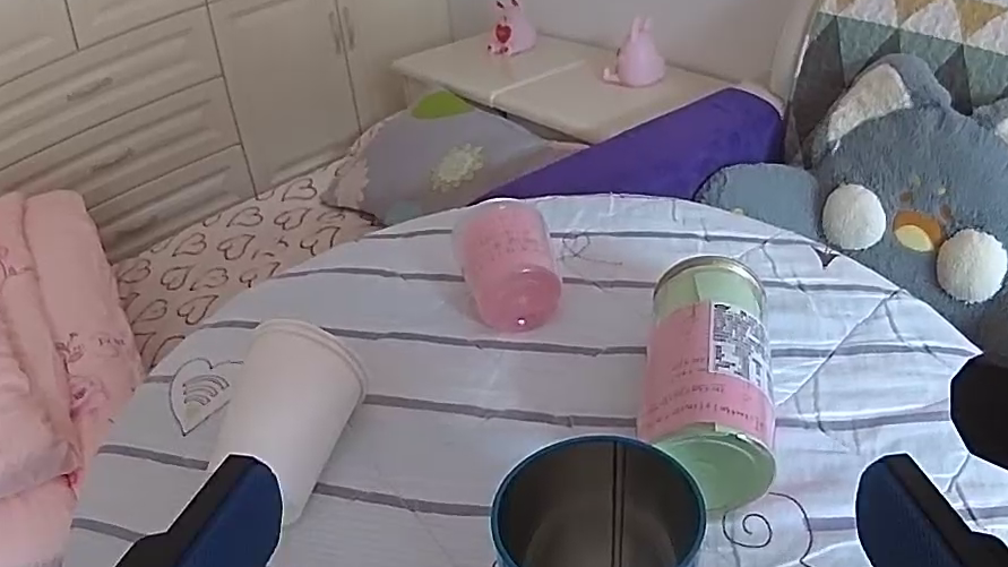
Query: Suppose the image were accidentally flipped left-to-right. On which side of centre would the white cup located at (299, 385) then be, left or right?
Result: Right
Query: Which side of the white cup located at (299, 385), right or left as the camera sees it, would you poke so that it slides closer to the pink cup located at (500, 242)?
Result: Left
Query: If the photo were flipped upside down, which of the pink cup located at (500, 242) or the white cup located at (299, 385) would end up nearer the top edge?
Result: The white cup
